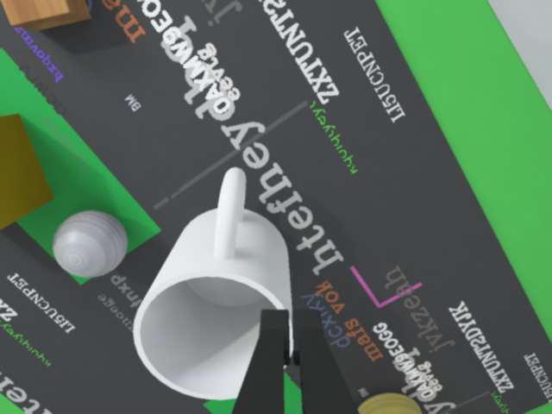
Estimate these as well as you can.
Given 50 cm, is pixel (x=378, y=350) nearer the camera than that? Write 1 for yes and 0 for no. 1
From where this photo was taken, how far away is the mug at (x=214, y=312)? Approx. 24.1 cm
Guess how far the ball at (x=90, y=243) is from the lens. Approx. 19.8 cm
